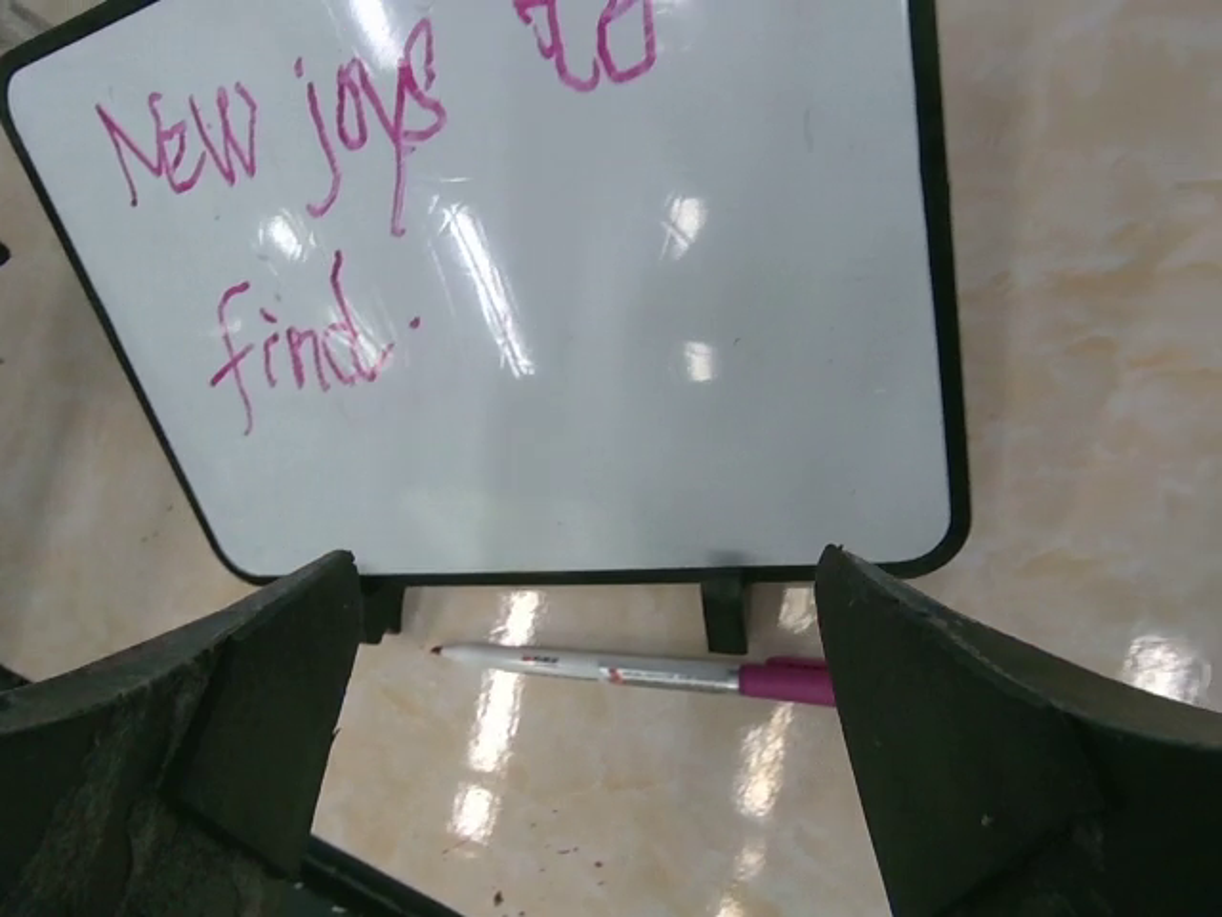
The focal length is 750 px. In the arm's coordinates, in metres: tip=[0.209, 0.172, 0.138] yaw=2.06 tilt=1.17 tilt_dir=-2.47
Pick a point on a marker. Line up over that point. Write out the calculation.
Marker: at (791, 679)
Going straight down, the gripper lands at: (715, 600)
Gap right in the image: about 0.017 m
Gap up in the image: about -0.024 m
Image right, in the arm's axes = (cos(yaw), sin(yaw)) = (cos(2.06), sin(2.06)) = (-0.470, 0.883)
Image up, in the arm's axes = (-sin(yaw), cos(yaw)) = (-0.883, -0.470)
Move = gap right * image right + gap up * image up = 0.017 * (-0.470, 0.883) + (-0.024) * (-0.883, -0.470) = (0.013, 0.026) m
New position = tip + move = (0.209, 0.172) + (0.013, 0.026) = (0.222, 0.198) m
Length of the move = sqrt(0.013^2 + 0.026^2) = 0.029 m
Lined up already (within 0.02 m)? 0.029 >= 0.02, so no
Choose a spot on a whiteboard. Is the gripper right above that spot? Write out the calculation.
Whiteboard: at (472, 287)
Going straight down, the gripper lands at: (715, 600)
Gap right in the image: about -0.057 m
Gap up in the image: about 0.091 m
Image right, in the arm's axes = (cos(yaw), sin(yaw)) = (cos(2.06), sin(2.06)) = (-0.470, 0.883)
Image up, in the arm's axes = (-sin(yaw), cos(yaw)) = (-0.883, -0.470)
Move = gap right * image right + gap up * image up = -0.057 * (-0.470, 0.883) + 0.091 * (-0.883, -0.470) = (-0.054, -0.093) m
New position = tip + move = (0.209, 0.172) + (-0.054, -0.093) = (0.155, 0.079) m
Length of the move = sqrt((-0.054)^2 + (-0.093)^2) = 0.108 m
Lined up (within 0.02 m)? 0.108 >= 0.02, so no
